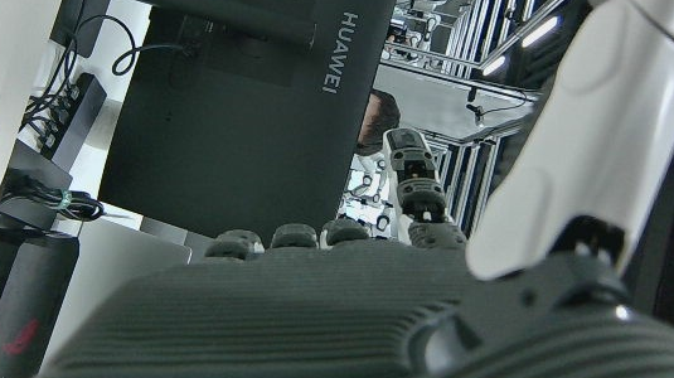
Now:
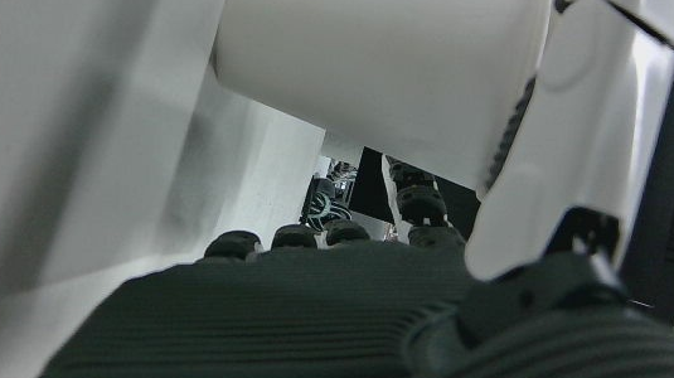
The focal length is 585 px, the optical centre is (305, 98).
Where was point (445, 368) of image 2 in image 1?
on the gripper
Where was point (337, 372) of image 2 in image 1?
on the gripper
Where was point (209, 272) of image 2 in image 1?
on the gripper
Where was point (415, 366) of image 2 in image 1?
on the gripper
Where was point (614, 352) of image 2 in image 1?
on the gripper
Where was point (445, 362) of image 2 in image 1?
on the gripper
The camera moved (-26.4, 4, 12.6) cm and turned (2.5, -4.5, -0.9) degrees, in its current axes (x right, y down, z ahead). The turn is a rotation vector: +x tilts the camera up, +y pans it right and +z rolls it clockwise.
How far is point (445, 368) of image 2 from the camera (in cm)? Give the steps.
Match in image 1: it moves with the camera, so can't triangulate
Depth: about 7.5 cm
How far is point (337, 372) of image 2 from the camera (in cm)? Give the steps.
Match in image 1: it moves with the camera, so can't triangulate
Depth: about 7.6 cm
